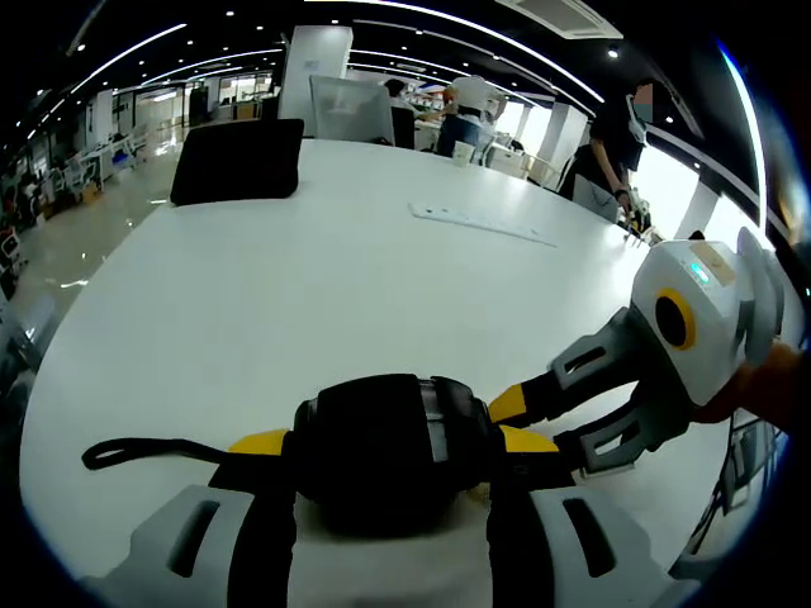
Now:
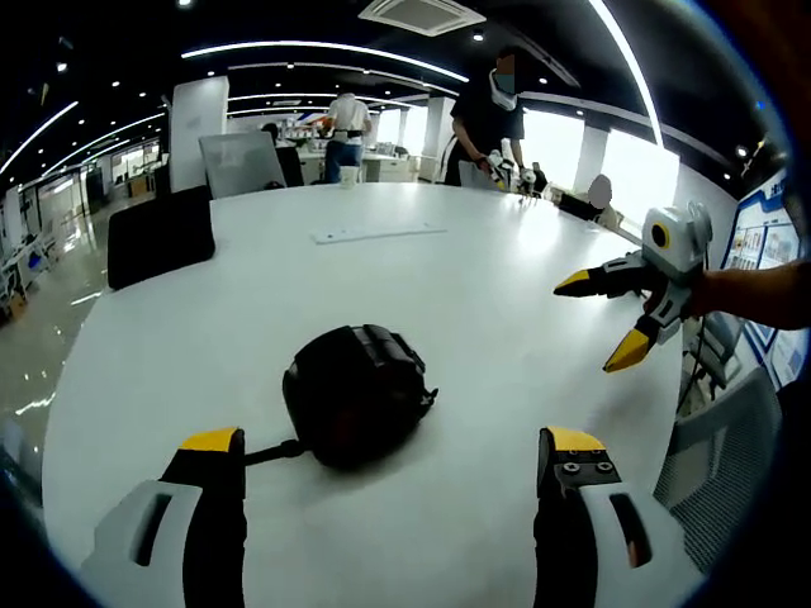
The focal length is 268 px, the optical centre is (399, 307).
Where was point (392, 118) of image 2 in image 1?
[514, 111]
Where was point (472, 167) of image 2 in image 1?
[586, 185]
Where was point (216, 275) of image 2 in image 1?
[289, 216]
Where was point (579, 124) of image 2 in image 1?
[694, 177]
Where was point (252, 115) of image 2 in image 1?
[374, 72]
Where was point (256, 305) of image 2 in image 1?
[318, 267]
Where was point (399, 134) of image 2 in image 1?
[518, 129]
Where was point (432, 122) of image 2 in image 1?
[554, 127]
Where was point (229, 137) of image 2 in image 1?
[343, 83]
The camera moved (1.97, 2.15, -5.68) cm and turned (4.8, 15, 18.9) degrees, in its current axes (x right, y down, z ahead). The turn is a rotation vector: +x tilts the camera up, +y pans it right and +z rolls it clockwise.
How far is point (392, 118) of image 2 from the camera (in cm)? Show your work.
Match in image 1: (514, 111)
Lens distortion: too large to triangulate
Estimated depth ≈ 560.1 cm
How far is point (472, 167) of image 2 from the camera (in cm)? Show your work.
Match in image 1: (586, 185)
Lens distortion: too large to triangulate
Estimated depth ≈ 133.3 cm
